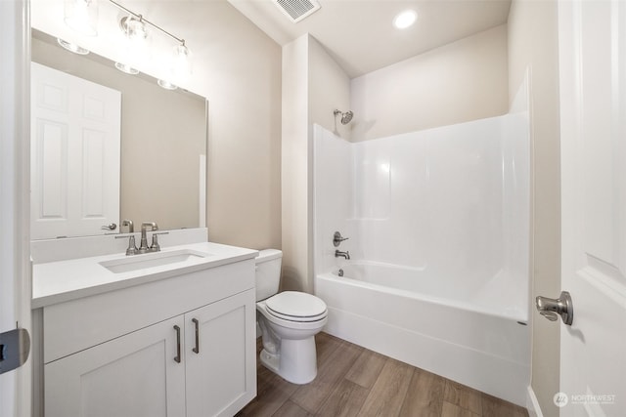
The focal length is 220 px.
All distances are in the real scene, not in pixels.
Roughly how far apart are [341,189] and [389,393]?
1.68 meters

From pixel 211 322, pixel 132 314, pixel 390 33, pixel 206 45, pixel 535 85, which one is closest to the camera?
pixel 132 314

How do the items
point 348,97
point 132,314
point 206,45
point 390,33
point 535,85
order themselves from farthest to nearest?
1. point 348,97
2. point 390,33
3. point 206,45
4. point 535,85
5. point 132,314

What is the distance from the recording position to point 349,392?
1336 mm

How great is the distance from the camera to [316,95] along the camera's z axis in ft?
6.69

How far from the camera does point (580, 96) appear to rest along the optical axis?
1.47 ft

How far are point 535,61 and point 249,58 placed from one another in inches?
73.5

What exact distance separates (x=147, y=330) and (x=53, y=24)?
138 centimetres

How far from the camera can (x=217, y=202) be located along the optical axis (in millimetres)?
1619

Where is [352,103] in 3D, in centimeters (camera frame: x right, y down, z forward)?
(47, -125, 265)

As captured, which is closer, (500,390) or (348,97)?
(500,390)

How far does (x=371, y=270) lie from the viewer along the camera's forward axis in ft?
7.98

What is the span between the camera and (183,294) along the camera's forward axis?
0.92 m

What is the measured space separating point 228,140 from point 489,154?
7.06 ft

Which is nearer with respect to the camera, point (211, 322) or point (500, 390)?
point (211, 322)

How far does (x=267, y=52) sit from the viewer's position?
1977mm

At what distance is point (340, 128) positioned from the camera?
2.45m

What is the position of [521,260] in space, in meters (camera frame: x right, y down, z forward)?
(1.47, 0.36, 1.57)

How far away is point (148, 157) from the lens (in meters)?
1.28

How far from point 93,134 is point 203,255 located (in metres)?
0.79

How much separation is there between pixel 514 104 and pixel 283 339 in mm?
2334

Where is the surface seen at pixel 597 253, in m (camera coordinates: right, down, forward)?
(0.51, 0.08, 0.40)
